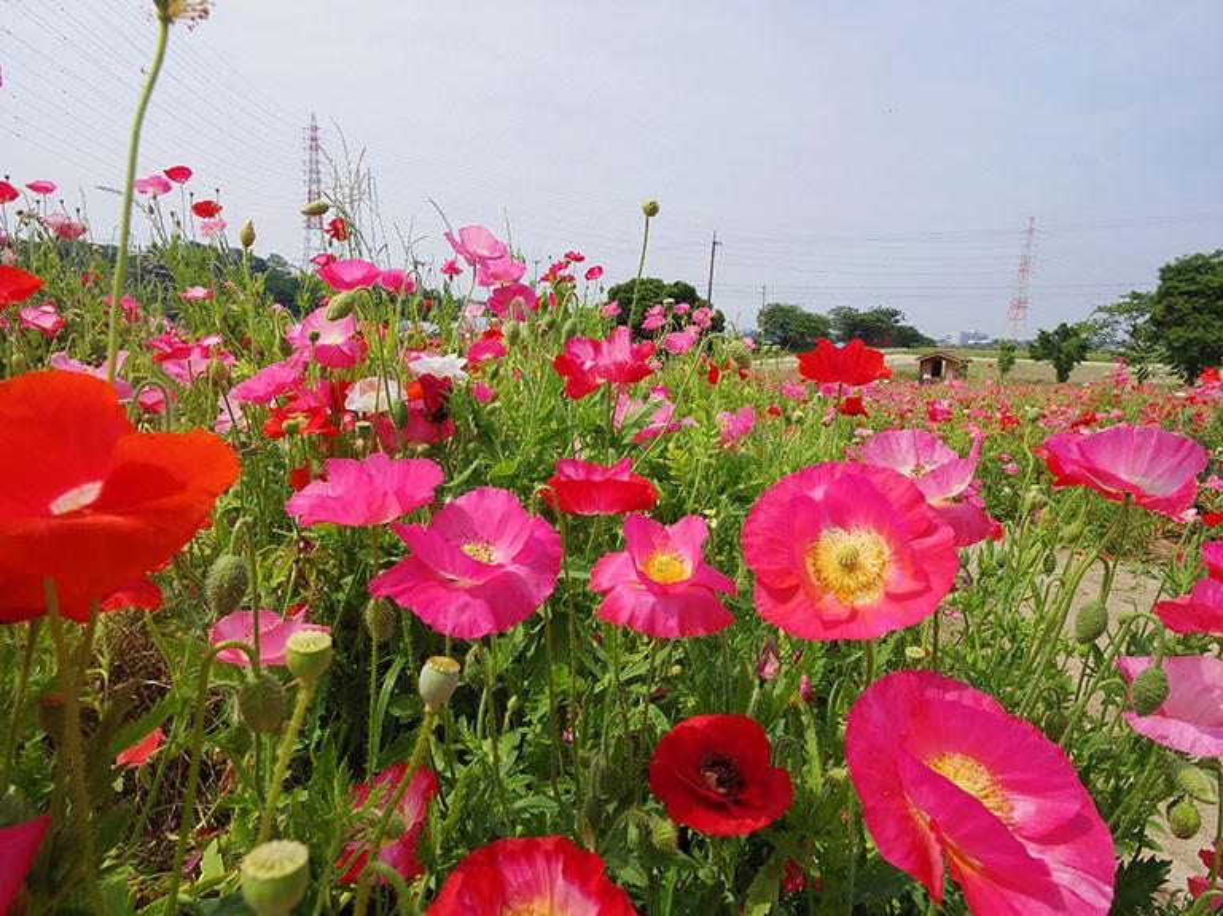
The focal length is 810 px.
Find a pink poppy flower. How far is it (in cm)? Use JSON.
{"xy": [847, 553], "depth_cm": 34.0}
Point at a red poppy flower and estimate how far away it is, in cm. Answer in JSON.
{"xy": [718, 776], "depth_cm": 35.1}
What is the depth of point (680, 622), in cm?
33.3
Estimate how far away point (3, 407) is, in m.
0.223
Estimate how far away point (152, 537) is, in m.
0.222
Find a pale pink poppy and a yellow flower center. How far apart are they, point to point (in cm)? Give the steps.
Pale pink poppy: pixel (367, 491), depth: about 36.0 cm
Yellow flower center: pixel (851, 564), depth: about 34.2 cm
Difference across the image: about 21.1 cm
Depth difference = 36.0 - 34.2 = 1.8 cm
Straight-line distance = sqrt(difference across the image^2 + depth difference^2) = sqrt(21.1^2 + 1.8^2) = 21.2 cm
